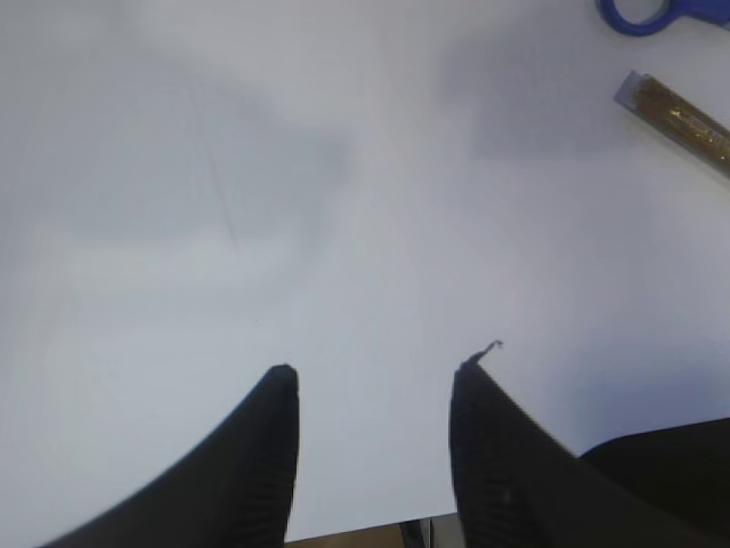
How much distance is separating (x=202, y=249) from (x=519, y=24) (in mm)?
165

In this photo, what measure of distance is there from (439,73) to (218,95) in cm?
9.3

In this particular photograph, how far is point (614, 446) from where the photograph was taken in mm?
271

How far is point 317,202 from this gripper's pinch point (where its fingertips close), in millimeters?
139

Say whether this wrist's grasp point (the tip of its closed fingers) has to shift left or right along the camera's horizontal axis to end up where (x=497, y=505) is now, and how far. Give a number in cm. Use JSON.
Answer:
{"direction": "right", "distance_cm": 1.8}

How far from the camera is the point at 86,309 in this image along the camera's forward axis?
9.90 inches

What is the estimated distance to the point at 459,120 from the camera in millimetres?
241

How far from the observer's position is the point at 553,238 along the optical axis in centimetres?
25.2

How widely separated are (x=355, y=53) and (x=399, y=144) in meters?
0.042

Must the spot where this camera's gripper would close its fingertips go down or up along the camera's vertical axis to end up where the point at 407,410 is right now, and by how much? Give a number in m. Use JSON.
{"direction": "down", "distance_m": 0.042}

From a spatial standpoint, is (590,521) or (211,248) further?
(211,248)

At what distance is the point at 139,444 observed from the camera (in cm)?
26.5

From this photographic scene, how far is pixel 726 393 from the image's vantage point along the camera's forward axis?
0.269m

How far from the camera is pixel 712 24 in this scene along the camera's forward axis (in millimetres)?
236

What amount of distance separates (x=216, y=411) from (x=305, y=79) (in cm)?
15.5

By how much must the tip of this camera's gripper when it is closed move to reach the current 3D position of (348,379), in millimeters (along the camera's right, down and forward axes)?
(-10, 26, 142)

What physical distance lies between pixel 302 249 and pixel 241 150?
0.050 metres

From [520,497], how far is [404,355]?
188mm

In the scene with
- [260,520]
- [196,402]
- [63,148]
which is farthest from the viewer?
[196,402]

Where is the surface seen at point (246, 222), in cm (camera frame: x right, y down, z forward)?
(-5.2, -1.5, 24.6)

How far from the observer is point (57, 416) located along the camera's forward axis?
26.1 centimetres

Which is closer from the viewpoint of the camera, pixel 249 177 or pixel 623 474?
pixel 249 177

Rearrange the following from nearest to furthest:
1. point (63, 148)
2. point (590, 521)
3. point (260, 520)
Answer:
point (590, 521), point (260, 520), point (63, 148)

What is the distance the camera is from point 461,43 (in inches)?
9.25

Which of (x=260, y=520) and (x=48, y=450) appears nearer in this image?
(x=260, y=520)

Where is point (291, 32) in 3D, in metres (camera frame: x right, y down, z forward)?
(-0.030, -0.091, 0.232)

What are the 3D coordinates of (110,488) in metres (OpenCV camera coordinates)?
(-0.121, 0.110, 0.269)
